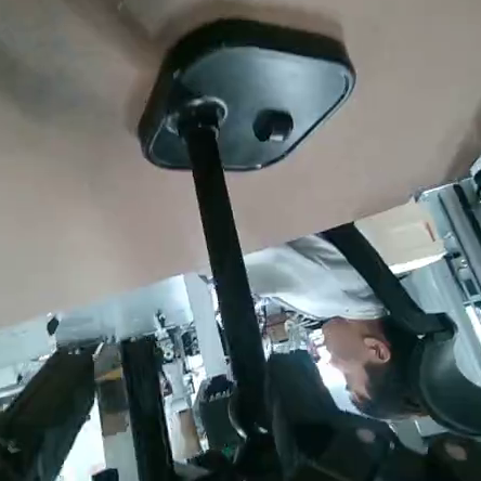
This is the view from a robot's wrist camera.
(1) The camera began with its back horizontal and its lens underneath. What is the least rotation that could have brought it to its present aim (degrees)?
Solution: 73
